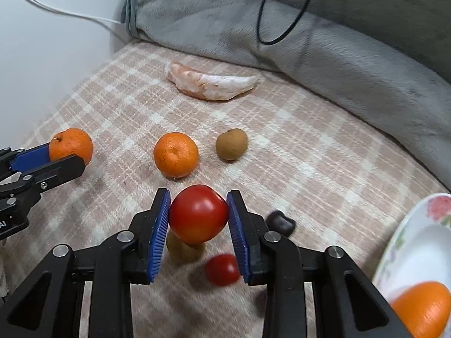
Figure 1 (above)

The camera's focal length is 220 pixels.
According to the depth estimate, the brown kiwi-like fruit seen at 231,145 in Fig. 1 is 17.0 cm from the camera.
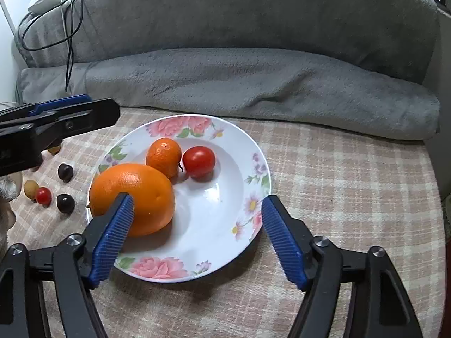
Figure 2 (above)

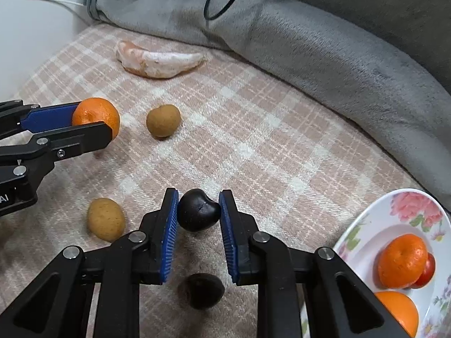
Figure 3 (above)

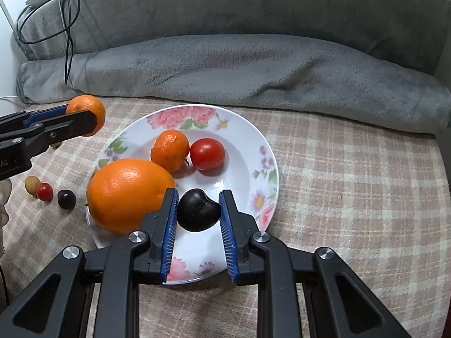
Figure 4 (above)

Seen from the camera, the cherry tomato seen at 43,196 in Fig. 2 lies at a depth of 22.8 cm.
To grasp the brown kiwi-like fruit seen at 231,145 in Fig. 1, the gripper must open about 2.9 cm.
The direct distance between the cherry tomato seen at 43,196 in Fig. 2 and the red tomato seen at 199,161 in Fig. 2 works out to 21.1 cm.
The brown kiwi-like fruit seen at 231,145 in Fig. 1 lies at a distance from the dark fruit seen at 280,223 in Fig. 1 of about 7.2 cm.
